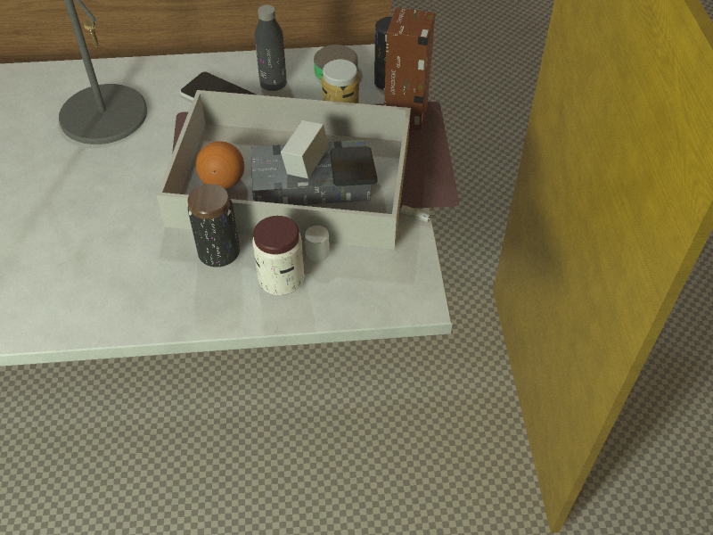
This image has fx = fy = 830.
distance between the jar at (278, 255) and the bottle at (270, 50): 1.6 feet.
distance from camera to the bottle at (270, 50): 5.0 feet.
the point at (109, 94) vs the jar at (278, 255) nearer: The jar at (278, 255).
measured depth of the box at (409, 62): 4.6 feet.
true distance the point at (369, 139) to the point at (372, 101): 0.4 feet.
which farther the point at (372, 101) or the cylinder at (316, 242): The point at (372, 101).
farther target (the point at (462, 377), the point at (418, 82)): The point at (462, 377).
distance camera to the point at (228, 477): 6.7 feet.
